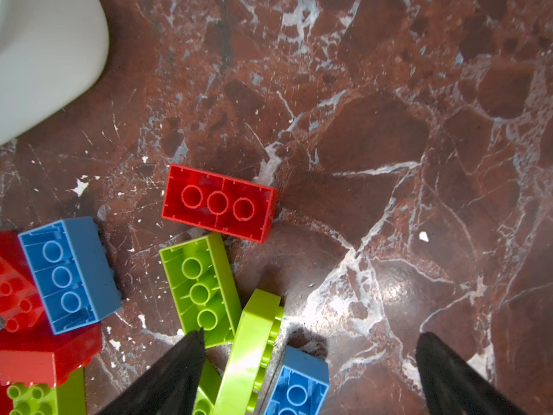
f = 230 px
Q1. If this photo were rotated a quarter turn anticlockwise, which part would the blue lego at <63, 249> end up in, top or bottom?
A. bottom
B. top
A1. A

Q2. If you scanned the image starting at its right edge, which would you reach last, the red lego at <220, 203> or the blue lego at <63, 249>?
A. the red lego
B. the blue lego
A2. B

